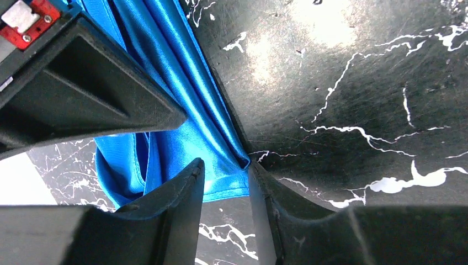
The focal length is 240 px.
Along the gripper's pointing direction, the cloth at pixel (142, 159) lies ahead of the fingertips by 26 millimeters.
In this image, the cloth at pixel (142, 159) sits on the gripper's left.
